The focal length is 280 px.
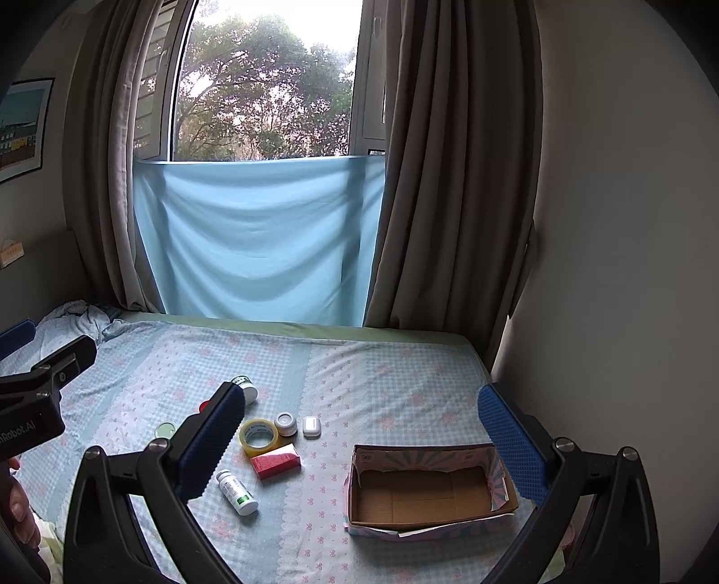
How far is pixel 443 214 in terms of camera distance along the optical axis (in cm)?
88.0

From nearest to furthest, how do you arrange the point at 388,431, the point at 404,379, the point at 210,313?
the point at 388,431, the point at 404,379, the point at 210,313

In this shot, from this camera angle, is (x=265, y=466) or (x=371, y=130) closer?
(x=265, y=466)

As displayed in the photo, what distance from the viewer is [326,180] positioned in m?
1.005

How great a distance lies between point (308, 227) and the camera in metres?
1.090

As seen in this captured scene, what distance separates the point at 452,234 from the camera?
90.5 centimetres

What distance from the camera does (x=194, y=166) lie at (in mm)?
935

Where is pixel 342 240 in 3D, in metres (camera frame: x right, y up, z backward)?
(-0.072, 0.278, -1.120)

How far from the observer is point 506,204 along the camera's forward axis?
81.8 centimetres

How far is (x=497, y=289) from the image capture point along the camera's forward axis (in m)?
0.956

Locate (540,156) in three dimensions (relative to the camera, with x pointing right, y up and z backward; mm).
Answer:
(641, 534, -712)

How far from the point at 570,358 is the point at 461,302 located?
0.503m

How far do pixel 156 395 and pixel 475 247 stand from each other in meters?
1.193

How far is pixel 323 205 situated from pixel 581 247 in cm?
93.8

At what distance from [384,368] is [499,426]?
2.526 feet

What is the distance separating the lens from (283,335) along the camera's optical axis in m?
0.958

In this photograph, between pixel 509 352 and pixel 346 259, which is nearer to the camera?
pixel 509 352
